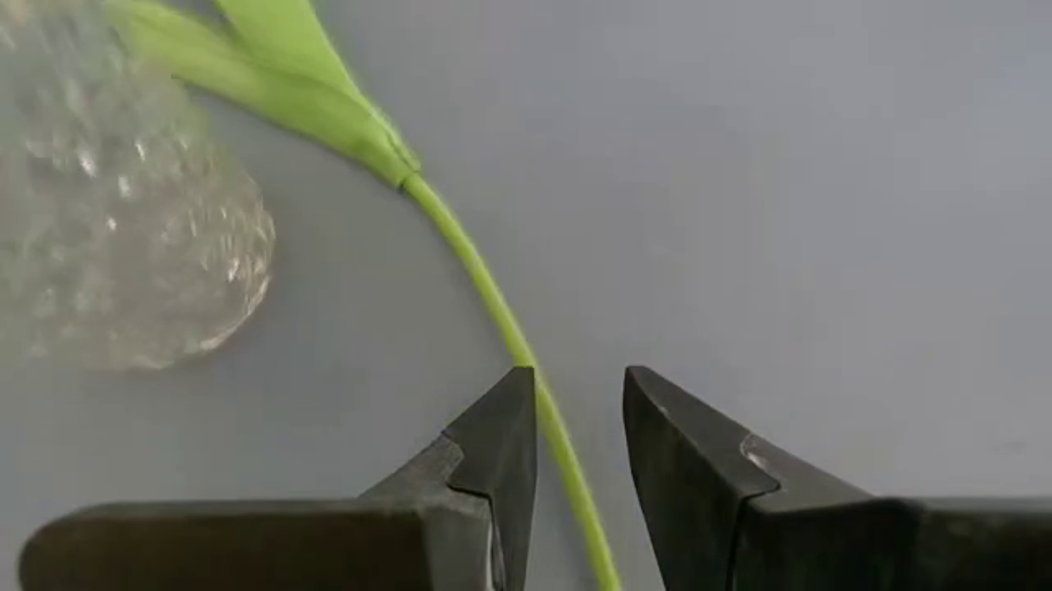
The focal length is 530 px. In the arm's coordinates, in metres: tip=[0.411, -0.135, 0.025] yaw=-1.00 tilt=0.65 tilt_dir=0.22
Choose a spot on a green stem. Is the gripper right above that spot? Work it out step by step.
Green stem: at (553, 424)
Spot straight below the gripper: (549, 400)
Error right in the picture ≈ 0.000 m
Error up in the picture ≈ -0.006 m
Picture right, in the arm's axes = (cos(yaw), sin(yaw)) = (cos(-1.00), sin(-1.00)) = (0.540, -0.841)
Picture up, in the arm's axes = (-sin(yaw), cos(yaw)) = (0.841, 0.540)
Move = error right · picture right + error up · picture up = 0.000 · (0.540, -0.841) + (-0.006) · (0.841, 0.540) = (-0.005, -0.003) m
Goal = tip + move = (0.411, -0.135) + (-0.005, -0.003) = (0.406, -0.138) m
Length of the move = √((-0.005)² + (-0.003)²) = 0.006 m
Lined up (within 0.02 m)? 0.006 < 0.02, so yes
